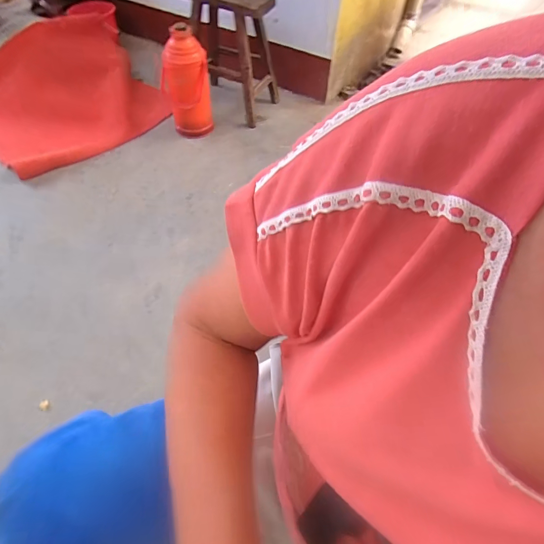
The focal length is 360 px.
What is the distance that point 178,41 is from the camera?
48.28 inches

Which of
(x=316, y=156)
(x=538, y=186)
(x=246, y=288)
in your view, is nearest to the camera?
(x=538, y=186)

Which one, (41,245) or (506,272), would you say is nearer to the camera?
(506,272)

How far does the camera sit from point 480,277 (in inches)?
6.06

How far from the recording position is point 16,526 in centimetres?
32.2

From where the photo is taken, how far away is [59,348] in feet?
2.970

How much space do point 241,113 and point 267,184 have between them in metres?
1.471

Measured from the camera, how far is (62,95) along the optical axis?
1523 millimetres

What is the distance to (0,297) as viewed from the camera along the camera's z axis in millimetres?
989

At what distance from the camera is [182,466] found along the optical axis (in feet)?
0.809

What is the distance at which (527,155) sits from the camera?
0.456 ft

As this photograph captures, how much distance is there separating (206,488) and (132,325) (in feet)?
2.561

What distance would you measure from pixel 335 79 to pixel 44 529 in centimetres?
168.0

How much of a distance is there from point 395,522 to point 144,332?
2.727 ft

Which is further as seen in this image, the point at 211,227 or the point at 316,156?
the point at 211,227

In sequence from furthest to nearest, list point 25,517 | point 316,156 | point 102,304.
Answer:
point 102,304 > point 25,517 > point 316,156

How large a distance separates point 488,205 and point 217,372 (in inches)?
8.50

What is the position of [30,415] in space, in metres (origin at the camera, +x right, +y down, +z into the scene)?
(-0.545, 0.324, 0.813)

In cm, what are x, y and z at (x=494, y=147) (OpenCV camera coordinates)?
(9.0, -5.1, 14.6)

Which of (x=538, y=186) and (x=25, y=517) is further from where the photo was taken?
(x=25, y=517)

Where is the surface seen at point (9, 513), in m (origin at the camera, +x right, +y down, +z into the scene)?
(-0.235, 0.216, 0.322)

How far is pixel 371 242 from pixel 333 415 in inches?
4.37

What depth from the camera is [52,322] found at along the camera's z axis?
964 millimetres
